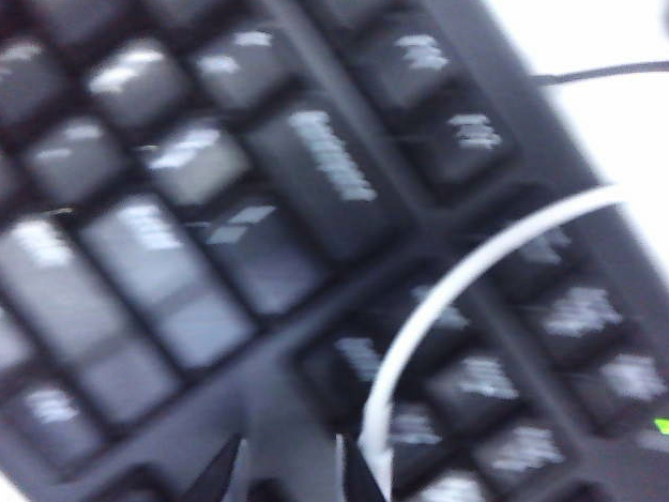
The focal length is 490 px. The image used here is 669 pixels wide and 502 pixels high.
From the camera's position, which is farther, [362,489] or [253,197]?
[253,197]

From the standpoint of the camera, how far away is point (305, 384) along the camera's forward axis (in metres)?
0.106

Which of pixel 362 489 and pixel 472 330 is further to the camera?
pixel 472 330

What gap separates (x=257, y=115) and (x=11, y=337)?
69mm

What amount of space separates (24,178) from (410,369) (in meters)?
0.089

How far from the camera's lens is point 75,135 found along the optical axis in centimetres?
9.9

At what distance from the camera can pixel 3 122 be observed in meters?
0.099

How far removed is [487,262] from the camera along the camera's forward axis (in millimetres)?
96

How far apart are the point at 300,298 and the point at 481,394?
4.4 centimetres

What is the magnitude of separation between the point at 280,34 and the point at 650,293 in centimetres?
9.6

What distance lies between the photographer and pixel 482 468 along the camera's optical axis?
4.22 inches

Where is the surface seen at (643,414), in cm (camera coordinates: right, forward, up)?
(6.9, 10.9, -3.7)

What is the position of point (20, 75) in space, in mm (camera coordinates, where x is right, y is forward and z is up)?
(-63, 98, 35)

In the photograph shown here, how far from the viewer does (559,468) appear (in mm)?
108

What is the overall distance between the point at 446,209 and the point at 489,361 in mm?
34

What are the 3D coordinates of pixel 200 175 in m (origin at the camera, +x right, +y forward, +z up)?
(-0.027, 0.100, 0.016)

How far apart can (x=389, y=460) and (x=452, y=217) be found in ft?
0.175

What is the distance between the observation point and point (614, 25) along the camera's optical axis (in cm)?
11.8

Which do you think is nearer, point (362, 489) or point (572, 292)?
point (362, 489)

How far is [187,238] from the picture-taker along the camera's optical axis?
0.101 m

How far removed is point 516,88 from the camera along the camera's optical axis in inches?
3.99
